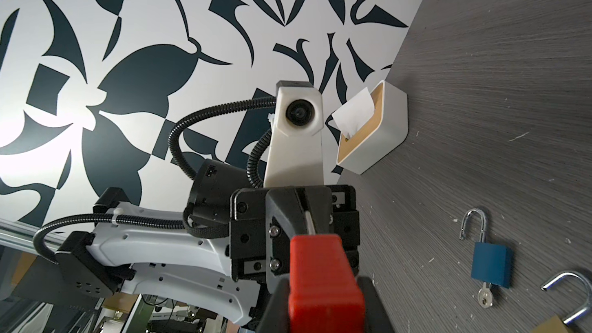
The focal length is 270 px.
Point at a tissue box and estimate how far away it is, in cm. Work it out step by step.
Location: (381, 134)
Edge pixels: (349, 170), (404, 92)
Size in the image = √((404 - 349)² + (170 - 92)²) = 95 px
Real size ≈ 19.4 cm
Depth = focal length × real size / size in the image = 270 × 19.4 / 95 = 55.1 cm
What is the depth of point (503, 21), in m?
0.40
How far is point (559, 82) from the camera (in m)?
0.29
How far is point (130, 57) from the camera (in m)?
0.65
